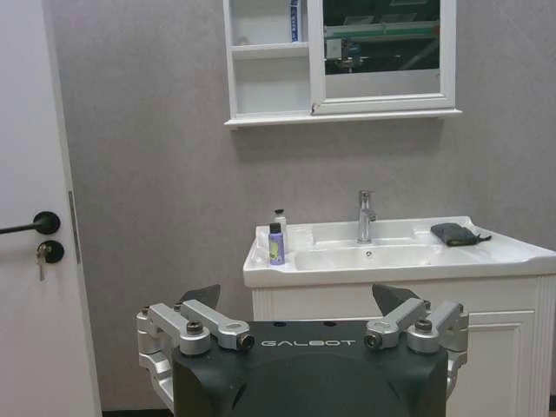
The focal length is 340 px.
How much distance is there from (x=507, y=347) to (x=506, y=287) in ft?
0.53

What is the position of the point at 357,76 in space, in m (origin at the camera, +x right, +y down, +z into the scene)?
(0.262, -0.455, 1.141)

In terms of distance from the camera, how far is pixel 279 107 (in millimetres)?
1240

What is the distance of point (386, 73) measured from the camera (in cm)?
114.1

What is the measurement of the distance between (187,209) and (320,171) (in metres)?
0.52

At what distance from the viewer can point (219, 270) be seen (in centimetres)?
132.8

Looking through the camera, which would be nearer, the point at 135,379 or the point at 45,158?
the point at 45,158

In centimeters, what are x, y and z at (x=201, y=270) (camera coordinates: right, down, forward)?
(-30.3, 22.5, 132.9)

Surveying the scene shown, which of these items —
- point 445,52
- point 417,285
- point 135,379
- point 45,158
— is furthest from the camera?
point 135,379

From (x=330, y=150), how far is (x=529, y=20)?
820 mm

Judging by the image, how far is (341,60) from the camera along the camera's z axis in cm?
113.2

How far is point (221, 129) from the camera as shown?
125.5cm

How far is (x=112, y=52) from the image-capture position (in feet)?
4.03

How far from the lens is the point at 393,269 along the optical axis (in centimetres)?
82.6

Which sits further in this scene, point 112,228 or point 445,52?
point 112,228

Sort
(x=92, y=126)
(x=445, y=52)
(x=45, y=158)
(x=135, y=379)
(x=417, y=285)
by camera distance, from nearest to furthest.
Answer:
1. (x=45, y=158)
2. (x=417, y=285)
3. (x=445, y=52)
4. (x=92, y=126)
5. (x=135, y=379)

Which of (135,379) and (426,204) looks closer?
(426,204)

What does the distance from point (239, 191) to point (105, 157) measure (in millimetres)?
518

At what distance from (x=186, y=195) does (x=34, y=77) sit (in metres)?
0.64

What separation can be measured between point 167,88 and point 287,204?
609 millimetres

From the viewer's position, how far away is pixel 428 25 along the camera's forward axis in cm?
111.5

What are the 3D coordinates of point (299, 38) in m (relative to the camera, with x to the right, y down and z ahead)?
(0.070, -0.603, 1.180)

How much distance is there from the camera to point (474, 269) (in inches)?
32.93
